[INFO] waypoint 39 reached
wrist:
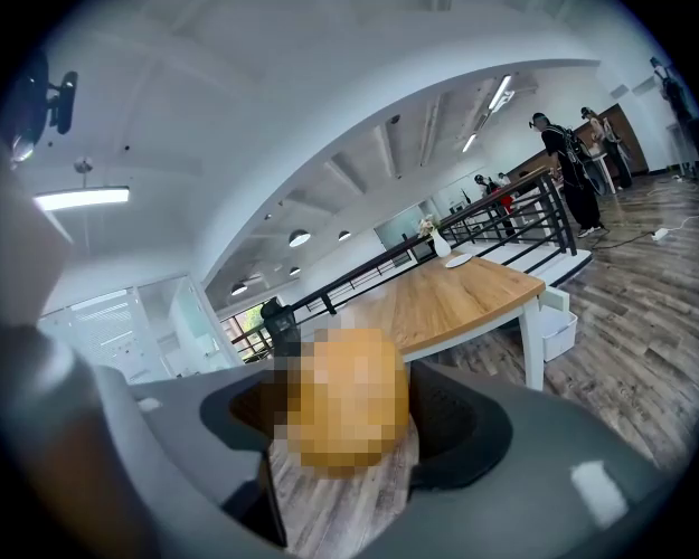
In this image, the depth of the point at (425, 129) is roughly 343 centimeters.
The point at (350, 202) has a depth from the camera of 674 centimeters.
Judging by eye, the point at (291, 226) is 580 centimeters from the camera.
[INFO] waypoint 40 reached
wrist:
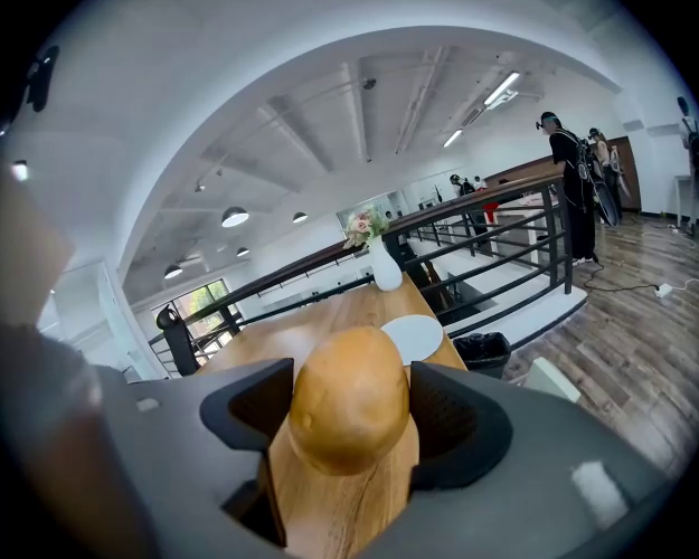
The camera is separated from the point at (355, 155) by 496 centimeters.
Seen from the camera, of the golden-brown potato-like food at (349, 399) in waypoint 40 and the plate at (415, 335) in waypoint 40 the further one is the plate.
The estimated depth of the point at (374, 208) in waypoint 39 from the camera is 655 centimeters.
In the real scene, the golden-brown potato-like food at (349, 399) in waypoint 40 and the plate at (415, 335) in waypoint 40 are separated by 31 centimeters, point to point.
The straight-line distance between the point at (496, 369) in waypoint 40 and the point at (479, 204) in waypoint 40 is 81 centimeters.
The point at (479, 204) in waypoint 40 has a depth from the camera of 68 centimeters.
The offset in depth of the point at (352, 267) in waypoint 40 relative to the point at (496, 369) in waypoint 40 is 577 centimeters.
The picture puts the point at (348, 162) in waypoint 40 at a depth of 528 centimeters.
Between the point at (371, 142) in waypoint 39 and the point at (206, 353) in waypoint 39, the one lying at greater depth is the point at (371, 142) in waypoint 39.
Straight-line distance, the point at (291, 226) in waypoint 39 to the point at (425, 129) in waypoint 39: 523 centimeters.
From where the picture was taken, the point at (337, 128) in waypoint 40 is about 331 centimeters away.
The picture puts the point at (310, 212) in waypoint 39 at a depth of 565 centimeters.
